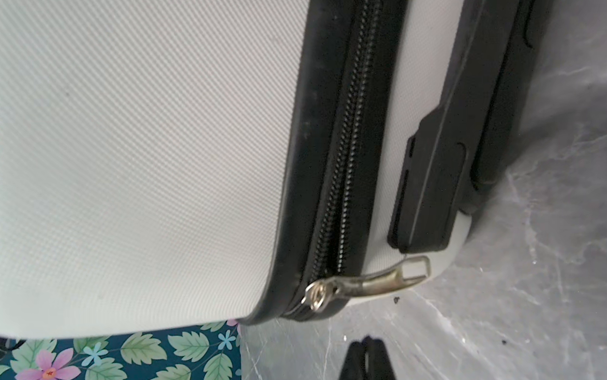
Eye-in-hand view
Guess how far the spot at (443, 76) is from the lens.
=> It's roughly 108mm from the lens.
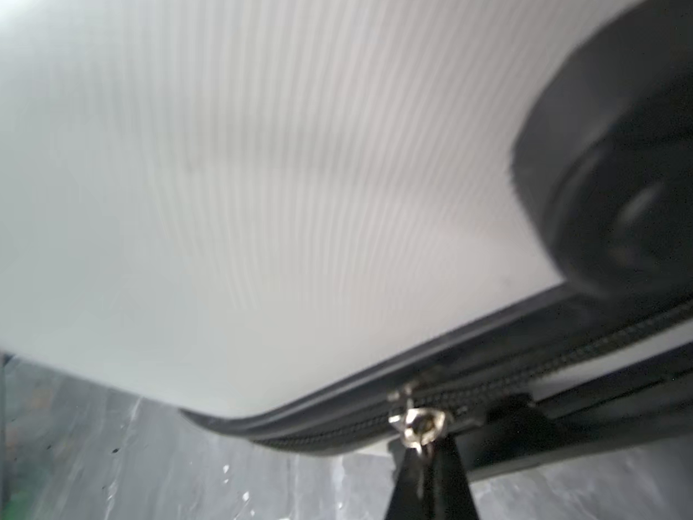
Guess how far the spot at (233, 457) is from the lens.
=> It's roughly 273mm from the lens.
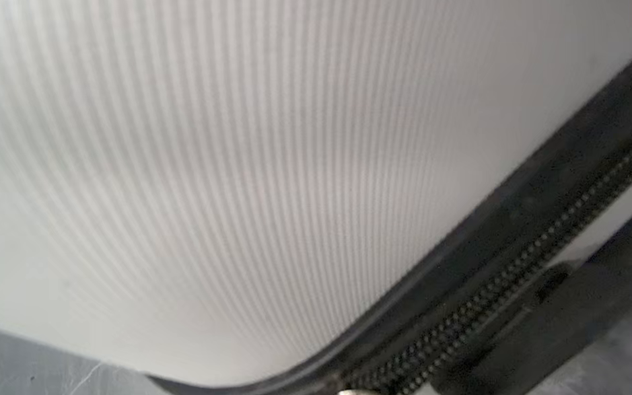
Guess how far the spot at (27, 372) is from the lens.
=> It's roughly 352mm from the lens.
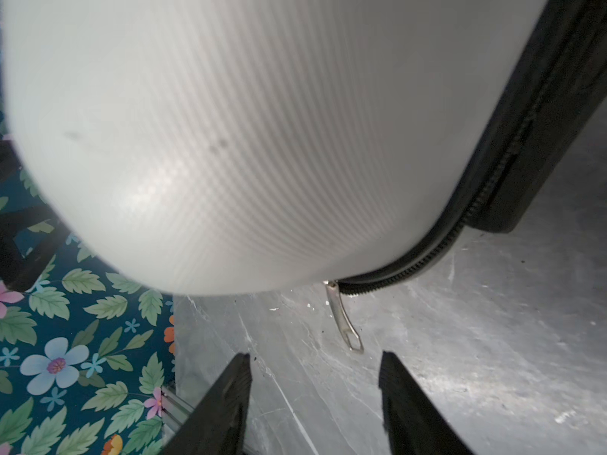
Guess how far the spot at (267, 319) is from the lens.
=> It's roughly 337mm from the lens.
